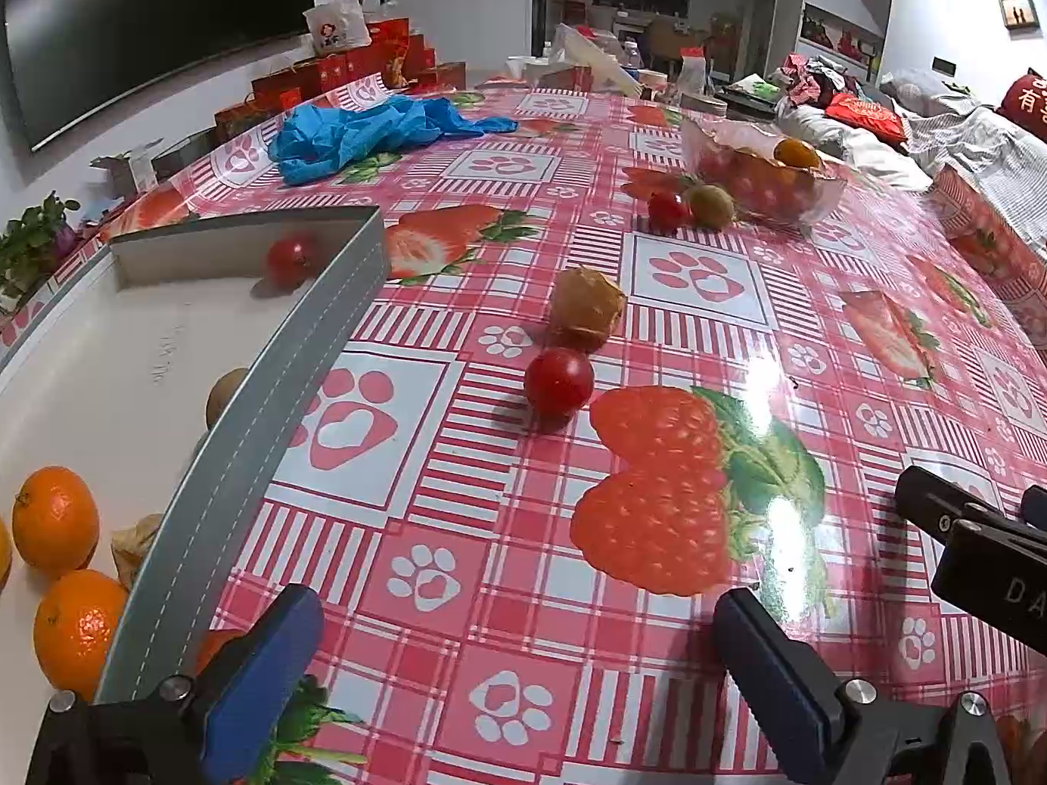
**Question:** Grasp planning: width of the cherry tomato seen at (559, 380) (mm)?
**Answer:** 21

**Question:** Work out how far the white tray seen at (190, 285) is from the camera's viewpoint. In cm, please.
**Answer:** 19.9

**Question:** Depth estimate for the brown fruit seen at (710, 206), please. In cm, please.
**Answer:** 22.7

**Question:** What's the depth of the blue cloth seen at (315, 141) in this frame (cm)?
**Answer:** 30.5

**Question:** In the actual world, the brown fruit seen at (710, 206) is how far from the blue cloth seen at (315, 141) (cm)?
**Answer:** 31.9

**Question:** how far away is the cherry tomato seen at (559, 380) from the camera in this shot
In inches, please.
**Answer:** 5.4

